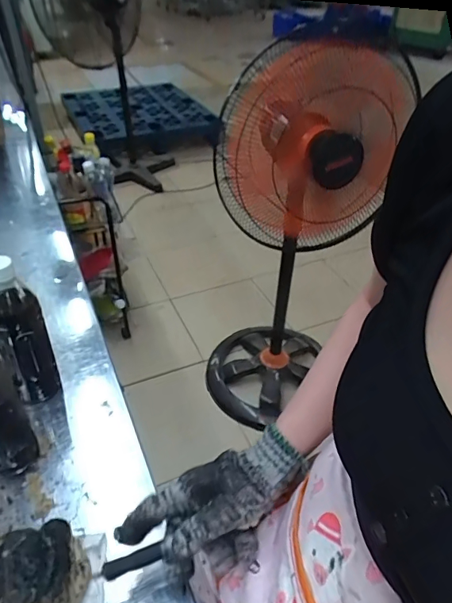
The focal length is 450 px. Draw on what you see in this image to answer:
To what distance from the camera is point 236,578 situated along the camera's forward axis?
427 millimetres

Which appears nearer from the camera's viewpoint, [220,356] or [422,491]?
[422,491]

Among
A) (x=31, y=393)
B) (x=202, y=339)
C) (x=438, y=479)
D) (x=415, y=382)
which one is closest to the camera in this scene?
(x=438, y=479)

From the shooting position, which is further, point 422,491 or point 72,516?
point 72,516

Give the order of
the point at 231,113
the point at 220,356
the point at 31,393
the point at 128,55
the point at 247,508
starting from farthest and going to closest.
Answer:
1. the point at 128,55
2. the point at 220,356
3. the point at 231,113
4. the point at 31,393
5. the point at 247,508

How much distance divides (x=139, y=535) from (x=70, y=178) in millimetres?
1205

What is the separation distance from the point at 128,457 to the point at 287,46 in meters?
0.774

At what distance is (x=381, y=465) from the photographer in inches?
10.06

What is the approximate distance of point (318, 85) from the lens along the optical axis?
879mm

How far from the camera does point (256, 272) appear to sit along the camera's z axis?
194.3 centimetres

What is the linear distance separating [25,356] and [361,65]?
2.719ft

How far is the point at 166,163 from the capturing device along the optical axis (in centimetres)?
274.2

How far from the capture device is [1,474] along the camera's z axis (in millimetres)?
514

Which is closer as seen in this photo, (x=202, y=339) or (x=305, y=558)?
(x=305, y=558)

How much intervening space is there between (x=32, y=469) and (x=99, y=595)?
0.171 m

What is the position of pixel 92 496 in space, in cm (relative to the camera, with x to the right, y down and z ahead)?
(-15.3, 22.3, 51.2)

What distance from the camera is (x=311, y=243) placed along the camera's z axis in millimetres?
1119

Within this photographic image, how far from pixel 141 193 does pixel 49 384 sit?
77.69 inches

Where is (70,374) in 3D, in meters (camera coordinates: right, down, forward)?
(-0.223, 0.105, 0.638)

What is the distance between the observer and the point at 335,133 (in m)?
0.907

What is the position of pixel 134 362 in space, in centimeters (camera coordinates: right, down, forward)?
(-34.0, 22.8, 165.7)

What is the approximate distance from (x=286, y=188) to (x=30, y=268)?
576 millimetres

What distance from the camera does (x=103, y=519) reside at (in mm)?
489
